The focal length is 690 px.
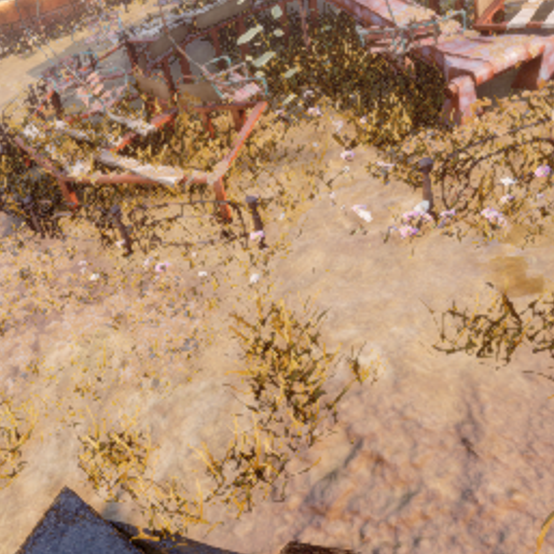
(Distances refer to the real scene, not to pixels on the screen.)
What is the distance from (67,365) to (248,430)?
2592mm

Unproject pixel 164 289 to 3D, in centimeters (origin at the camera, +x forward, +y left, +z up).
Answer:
(870, 146, -17)

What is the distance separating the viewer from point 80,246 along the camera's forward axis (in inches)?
403

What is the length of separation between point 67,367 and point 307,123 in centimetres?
637

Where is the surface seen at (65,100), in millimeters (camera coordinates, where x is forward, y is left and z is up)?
(17866, 5627, 4643)

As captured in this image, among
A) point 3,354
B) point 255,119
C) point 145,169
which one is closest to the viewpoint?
point 3,354

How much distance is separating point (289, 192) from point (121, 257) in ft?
8.46

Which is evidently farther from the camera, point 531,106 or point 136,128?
point 136,128

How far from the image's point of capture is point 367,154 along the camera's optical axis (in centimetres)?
1079

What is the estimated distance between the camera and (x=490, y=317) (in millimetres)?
7268

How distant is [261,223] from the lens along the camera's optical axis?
379 inches

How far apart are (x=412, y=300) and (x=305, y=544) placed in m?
2.98

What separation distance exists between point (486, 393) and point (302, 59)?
34.1ft

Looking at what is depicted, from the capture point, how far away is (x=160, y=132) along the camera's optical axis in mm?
12884

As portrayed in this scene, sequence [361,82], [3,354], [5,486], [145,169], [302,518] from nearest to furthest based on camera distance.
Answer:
[302,518]
[5,486]
[3,354]
[145,169]
[361,82]

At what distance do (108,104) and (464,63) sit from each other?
5.40 meters

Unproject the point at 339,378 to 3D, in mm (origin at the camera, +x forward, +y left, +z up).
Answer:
(6747, -534, -979)

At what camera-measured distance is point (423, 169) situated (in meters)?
8.61

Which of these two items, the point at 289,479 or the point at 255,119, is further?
the point at 255,119

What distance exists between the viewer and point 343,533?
5654 mm

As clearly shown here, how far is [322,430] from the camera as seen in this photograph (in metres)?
6.26

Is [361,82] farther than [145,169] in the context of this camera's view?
Yes

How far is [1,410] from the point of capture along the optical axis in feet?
24.5
